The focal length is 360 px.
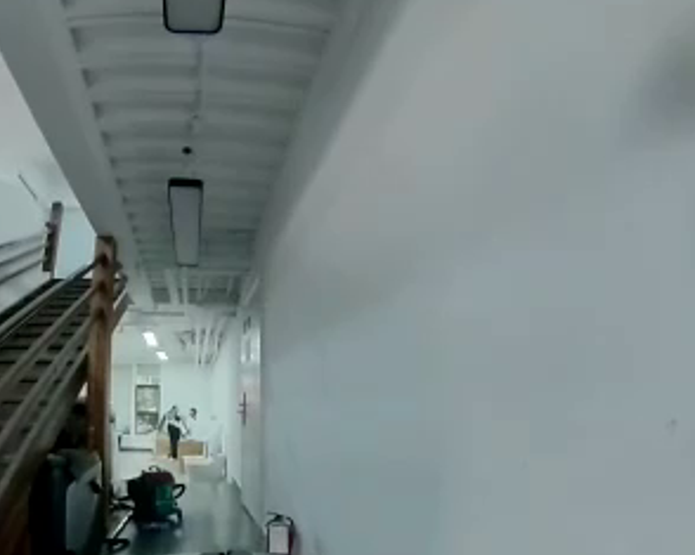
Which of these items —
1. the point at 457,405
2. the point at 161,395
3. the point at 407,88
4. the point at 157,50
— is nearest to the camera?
the point at 457,405

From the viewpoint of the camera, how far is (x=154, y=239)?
309.1cm

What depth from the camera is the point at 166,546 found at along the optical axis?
5.684 feet

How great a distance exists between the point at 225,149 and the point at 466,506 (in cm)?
219.4

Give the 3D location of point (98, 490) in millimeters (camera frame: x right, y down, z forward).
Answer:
(-1448, 1240, 1500)

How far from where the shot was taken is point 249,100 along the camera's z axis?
1.83 m

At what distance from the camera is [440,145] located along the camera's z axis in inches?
34.29

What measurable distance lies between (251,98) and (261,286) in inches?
57.17

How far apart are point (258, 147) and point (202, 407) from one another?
325.1 centimetres

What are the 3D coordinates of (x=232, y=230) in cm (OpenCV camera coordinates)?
(-99.9, -45.5, 316.5)

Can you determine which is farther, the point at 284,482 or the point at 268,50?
the point at 284,482

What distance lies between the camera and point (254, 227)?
3.16 meters

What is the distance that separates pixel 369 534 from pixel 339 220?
1105 millimetres

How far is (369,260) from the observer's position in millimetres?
1176

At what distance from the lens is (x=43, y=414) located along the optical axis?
132.1 cm

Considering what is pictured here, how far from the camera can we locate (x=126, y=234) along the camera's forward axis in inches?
105.16

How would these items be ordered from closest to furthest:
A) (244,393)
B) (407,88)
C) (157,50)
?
(407,88) → (157,50) → (244,393)

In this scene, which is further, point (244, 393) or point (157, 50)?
point (244, 393)

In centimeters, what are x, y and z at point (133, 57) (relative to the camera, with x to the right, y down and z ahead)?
(-87.6, -108.5, 141.2)

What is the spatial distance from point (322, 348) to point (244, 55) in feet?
4.52

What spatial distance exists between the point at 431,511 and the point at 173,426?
12.991 ft

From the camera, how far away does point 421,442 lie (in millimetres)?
806
